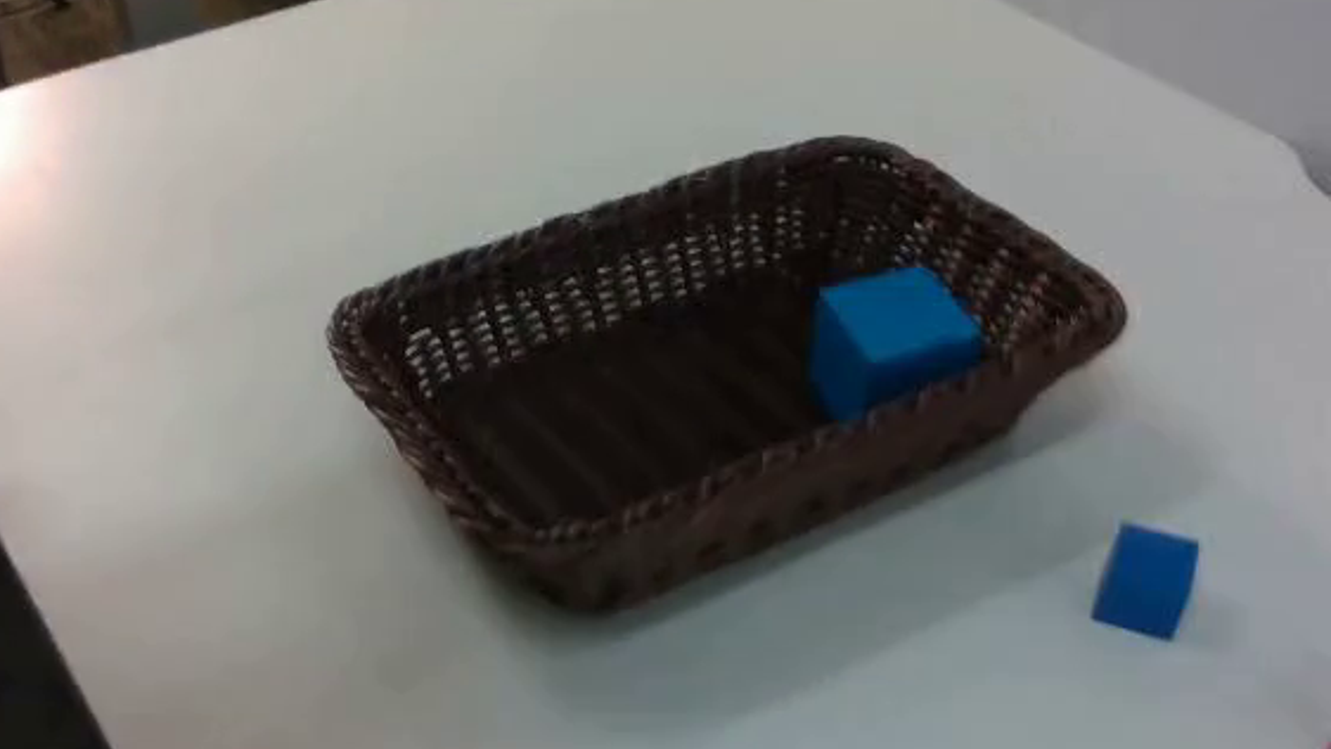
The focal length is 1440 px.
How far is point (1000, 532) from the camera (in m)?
0.590
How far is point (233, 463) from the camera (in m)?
0.627
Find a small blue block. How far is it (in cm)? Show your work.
Location: (1149, 570)
Edges: (1134, 629), (1158, 532)
Size in pixels = √((1158 - 1134)² + (629 - 532)²) = 100 px
Actual size ≈ 3.7 cm
Distance = focal length · actual size / size in pixels = 1440 · 3.7 / 100 = 53.3 cm
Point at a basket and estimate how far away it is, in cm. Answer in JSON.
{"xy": [590, 380], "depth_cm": 65.5}
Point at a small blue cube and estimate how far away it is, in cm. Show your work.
Location: (891, 333)
Edges: (810, 367), (957, 301)
Size in pixels = √((957 - 810)² + (367 - 301)²) = 161 px
Actual size ≈ 6.6 cm
Distance = focal length · actual size / size in pixels = 1440 · 6.6 / 161 = 59.0 cm
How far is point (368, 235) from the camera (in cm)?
75.6
